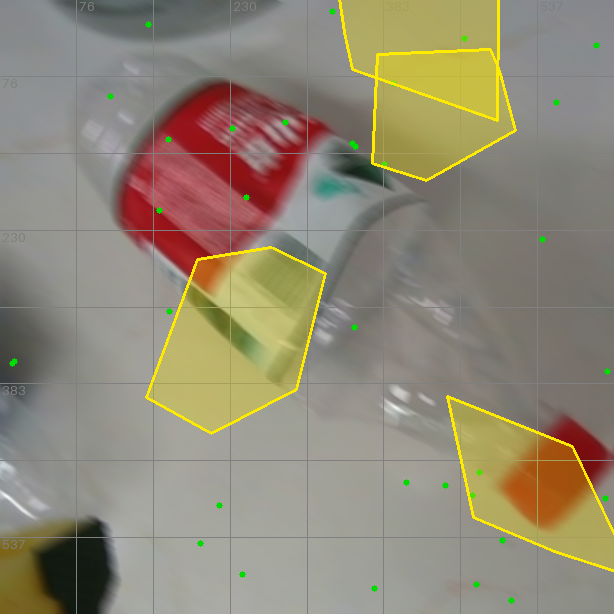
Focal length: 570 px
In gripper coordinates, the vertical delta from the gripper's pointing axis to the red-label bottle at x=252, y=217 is 24 mm up.
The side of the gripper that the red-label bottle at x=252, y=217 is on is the left.
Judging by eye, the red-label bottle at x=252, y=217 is 195 mm from the camera.
